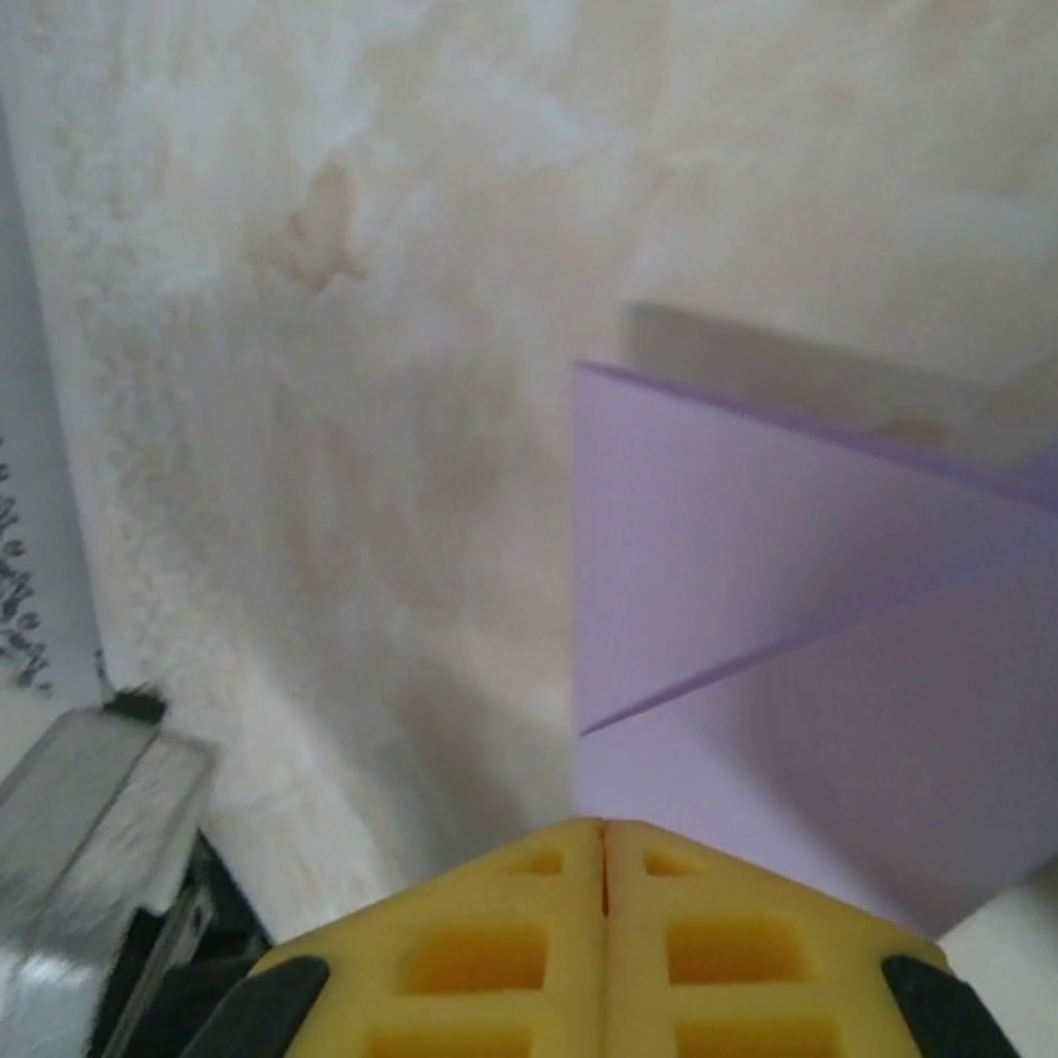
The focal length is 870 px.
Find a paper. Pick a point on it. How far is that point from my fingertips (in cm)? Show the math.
Where the fingertips would meet: at (601, 865), depth ≈ 9.3 cm
Paper: at (876, 671), depth ≈ 9.3 cm
Ahead = object depth - fingertip depth = 9.3 - 9.3 = 0.0 cm
Right of the fingertips ≈ 3.0 cm
Down from the fingertips ≈ -2.1 cm
Distance = sqrt(ahead^2 + right^2 + down^2) = sqrt(0.0^2 + 3.0^2 + (-2.1)^2) = 3.7 cm
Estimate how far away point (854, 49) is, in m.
0.09
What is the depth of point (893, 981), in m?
0.06
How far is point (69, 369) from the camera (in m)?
0.54
